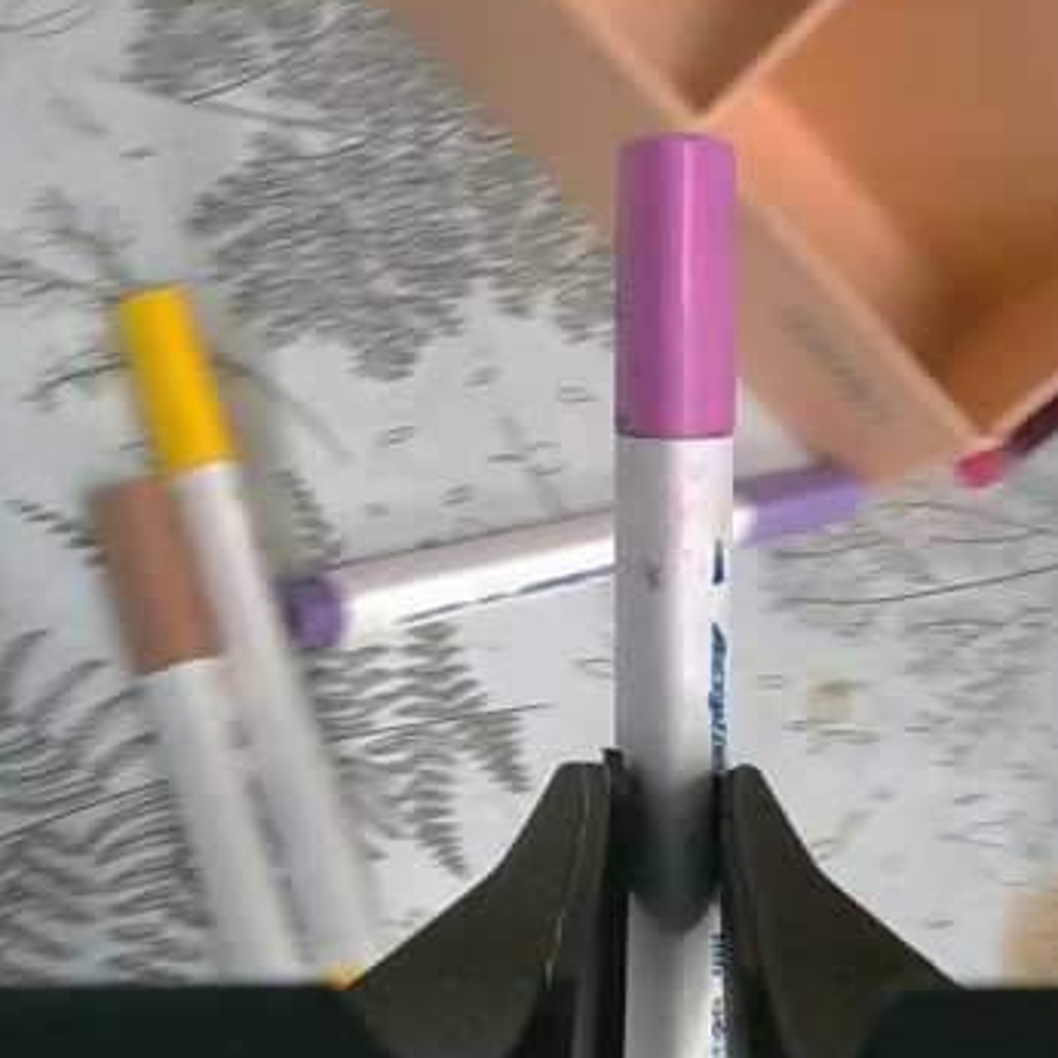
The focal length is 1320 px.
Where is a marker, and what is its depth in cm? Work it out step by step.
Location: (679, 170)
Endpoints: (614, 685), (725, 685)
Size in pixels = 725 - 614 = 111 px
Physical size ≈ 1.2 cm
Distance = focal length * physical size / size in pixels = 1320 * 1.2 / 111 = 14.3 cm
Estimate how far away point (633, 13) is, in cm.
25.3
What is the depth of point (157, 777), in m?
0.213
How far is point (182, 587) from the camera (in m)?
0.212
